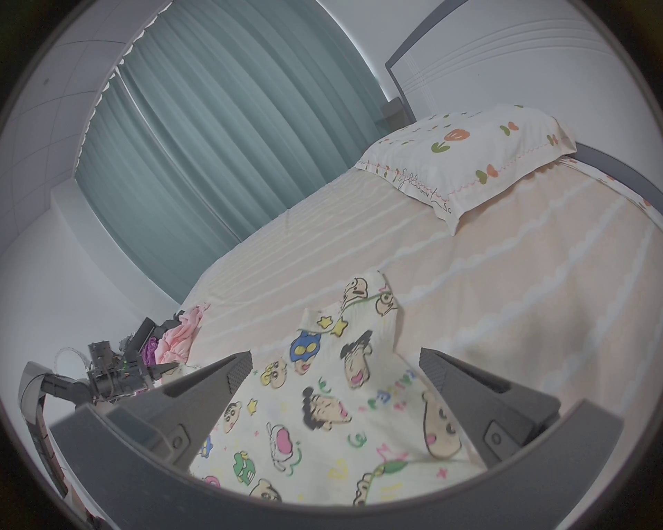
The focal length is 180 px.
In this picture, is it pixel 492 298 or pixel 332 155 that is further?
pixel 332 155

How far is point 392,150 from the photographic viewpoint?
0.454 m

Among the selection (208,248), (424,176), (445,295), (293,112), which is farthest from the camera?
(208,248)

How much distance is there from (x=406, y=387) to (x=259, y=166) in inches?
59.33

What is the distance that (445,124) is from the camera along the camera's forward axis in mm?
371

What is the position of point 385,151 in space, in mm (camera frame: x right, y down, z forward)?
(174, -366, 503)

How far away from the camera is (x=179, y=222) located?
1.394 metres

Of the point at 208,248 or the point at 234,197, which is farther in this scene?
the point at 208,248

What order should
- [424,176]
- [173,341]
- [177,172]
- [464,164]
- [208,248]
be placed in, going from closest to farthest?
1. [464,164]
2. [424,176]
3. [173,341]
4. [177,172]
5. [208,248]

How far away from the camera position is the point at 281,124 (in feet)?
3.413

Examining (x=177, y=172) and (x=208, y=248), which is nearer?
(x=177, y=172)

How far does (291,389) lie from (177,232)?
6.658ft

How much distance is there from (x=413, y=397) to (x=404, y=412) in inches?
0.52

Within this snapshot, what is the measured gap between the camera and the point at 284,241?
0.642 metres

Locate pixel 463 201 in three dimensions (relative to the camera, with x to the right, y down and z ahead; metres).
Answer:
(0.185, -0.090, 0.207)

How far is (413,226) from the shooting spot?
11.40 inches

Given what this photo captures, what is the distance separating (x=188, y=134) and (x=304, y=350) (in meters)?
1.770

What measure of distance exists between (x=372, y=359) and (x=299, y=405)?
0.099 meters

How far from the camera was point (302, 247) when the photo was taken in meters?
0.494

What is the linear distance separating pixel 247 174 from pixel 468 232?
4.864 ft

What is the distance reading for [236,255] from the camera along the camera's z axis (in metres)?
0.999

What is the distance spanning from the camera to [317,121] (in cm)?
104.9

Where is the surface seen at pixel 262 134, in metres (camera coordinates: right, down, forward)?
(-0.500, -0.948, 1.069)
